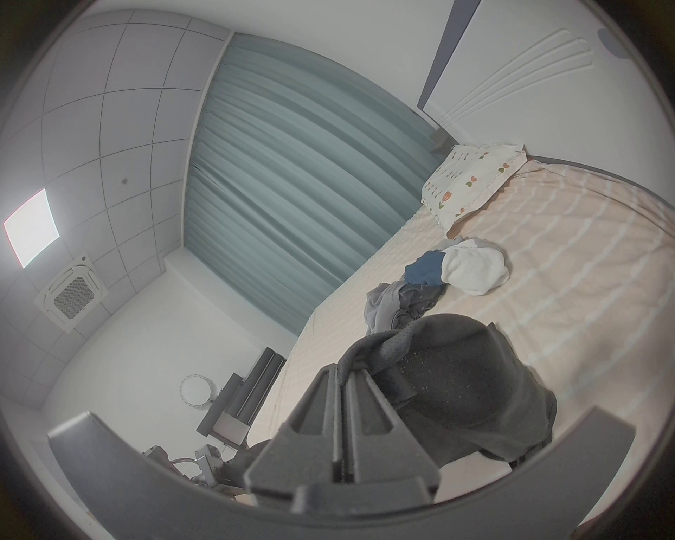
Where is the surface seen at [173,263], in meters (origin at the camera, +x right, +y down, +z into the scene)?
(-2.837, -0.107, 2.521)

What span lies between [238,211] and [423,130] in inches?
83.21

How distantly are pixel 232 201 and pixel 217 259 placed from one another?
1.197 meters

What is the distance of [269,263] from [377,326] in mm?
2125

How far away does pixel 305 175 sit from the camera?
1.577 m

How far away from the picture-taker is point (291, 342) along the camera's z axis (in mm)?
3018

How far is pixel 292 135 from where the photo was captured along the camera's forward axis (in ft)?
4.548

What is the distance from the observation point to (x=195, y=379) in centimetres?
205.9

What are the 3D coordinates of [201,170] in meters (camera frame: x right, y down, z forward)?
(-1.726, -1.271, 1.826)

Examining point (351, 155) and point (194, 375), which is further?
point (194, 375)

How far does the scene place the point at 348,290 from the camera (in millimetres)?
1400

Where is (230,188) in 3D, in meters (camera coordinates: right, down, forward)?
(-1.255, -0.960, 1.870)

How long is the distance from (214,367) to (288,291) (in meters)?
1.766

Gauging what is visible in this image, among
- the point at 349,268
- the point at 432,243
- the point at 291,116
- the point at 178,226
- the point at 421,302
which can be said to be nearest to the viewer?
the point at 421,302

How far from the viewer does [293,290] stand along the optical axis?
2498 mm

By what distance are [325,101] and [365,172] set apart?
0.702 metres

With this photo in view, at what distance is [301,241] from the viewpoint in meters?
2.005

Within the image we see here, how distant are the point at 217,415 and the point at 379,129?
3.625 metres

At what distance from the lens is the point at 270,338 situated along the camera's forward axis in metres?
2.860

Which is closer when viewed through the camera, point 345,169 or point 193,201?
point 345,169

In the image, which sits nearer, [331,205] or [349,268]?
[331,205]

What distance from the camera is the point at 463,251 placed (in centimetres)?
37.9

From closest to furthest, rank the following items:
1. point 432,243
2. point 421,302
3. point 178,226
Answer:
point 421,302
point 432,243
point 178,226
